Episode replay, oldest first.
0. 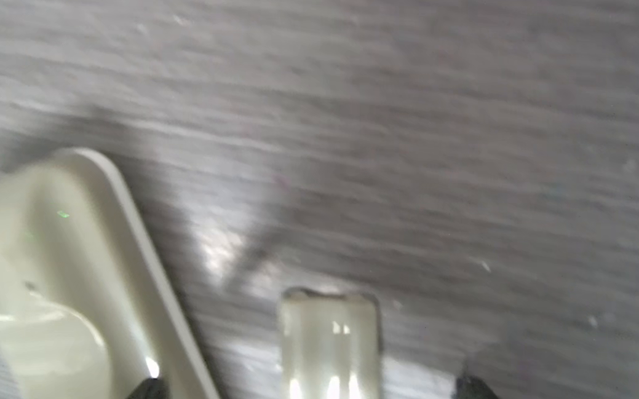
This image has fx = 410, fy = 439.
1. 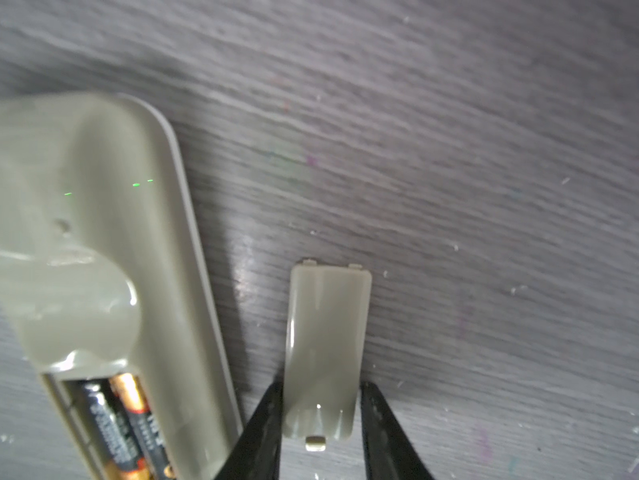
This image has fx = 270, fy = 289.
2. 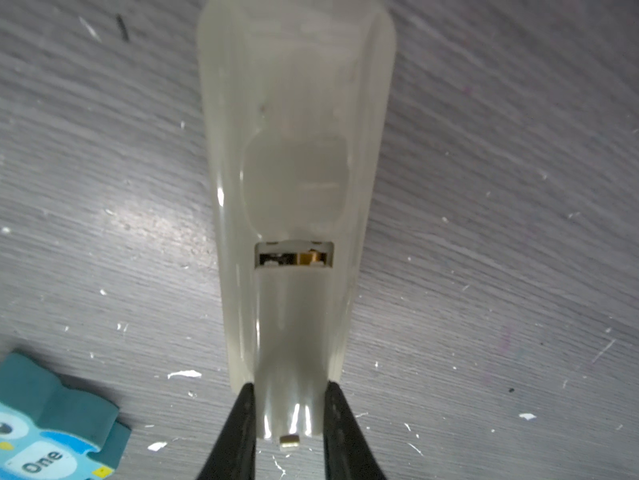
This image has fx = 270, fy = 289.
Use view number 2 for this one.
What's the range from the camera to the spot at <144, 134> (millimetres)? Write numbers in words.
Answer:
Seventy-eight millimetres
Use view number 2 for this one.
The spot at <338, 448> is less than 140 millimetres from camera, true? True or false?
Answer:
True
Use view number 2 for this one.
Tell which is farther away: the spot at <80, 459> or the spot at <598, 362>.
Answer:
The spot at <598, 362>
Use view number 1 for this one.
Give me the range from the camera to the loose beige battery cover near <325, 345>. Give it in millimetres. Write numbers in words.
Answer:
Eighty-one millimetres
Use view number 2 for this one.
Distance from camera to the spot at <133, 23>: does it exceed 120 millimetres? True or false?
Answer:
False
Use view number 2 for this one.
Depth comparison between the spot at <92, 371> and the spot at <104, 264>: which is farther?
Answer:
The spot at <92, 371>
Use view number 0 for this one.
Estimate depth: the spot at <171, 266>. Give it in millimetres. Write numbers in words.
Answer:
One hundred eight millimetres
